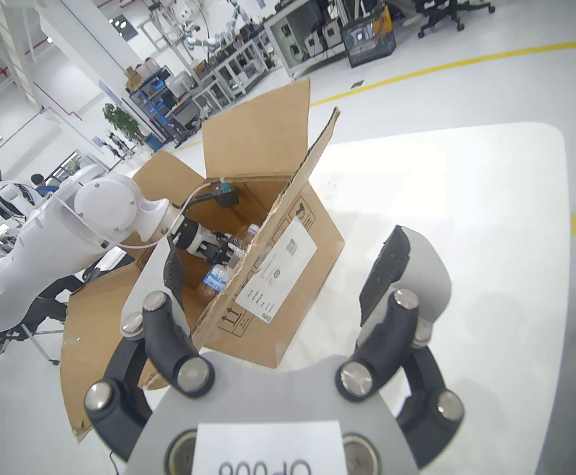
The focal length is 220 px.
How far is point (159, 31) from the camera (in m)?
4.683
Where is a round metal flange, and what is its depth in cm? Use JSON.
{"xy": [362, 460], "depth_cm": 4.4}
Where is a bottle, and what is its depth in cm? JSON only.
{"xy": [218, 276], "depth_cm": 38.1}
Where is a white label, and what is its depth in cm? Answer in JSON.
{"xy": [264, 292], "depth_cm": 27.1}
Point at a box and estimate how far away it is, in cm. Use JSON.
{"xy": [261, 154], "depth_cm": 35.2}
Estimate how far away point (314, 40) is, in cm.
280.6
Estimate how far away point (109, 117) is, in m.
5.064
